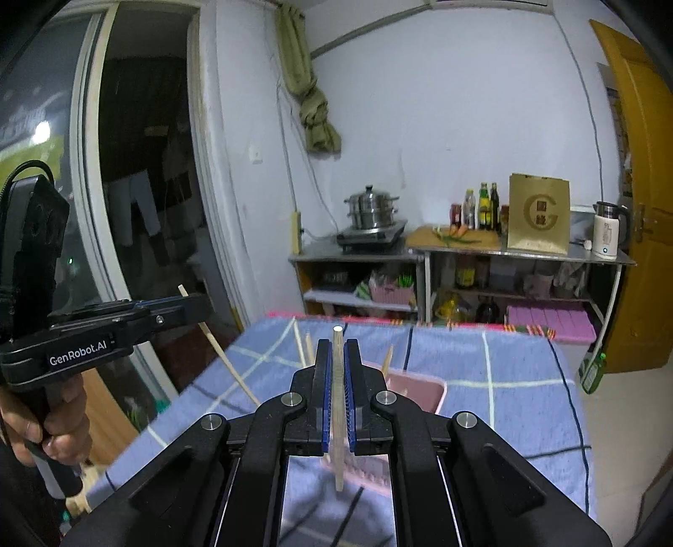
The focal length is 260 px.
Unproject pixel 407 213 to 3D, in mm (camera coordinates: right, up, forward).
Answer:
(446, 423, 1516)

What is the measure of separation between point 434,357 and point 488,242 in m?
0.80

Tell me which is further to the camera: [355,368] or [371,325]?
[371,325]

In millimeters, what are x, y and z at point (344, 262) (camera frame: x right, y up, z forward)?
(54, 114, 1490)

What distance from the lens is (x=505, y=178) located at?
3.703 ft

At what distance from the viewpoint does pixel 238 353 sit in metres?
0.60

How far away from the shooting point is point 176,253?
2.76 metres

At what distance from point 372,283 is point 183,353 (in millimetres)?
1642

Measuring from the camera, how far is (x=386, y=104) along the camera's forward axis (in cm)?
128.0

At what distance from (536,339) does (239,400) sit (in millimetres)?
634

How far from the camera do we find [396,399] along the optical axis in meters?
0.08

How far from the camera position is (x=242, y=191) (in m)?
1.14

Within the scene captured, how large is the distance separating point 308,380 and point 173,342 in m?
2.47

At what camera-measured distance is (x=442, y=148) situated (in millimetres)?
1250

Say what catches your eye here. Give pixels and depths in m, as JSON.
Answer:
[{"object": "table", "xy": [505, 379], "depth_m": 0.373}, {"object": "holder", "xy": [419, 389], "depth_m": 0.271}]

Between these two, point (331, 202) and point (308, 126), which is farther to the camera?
point (331, 202)

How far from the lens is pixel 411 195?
1.46 meters

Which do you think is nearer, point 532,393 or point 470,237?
point 532,393
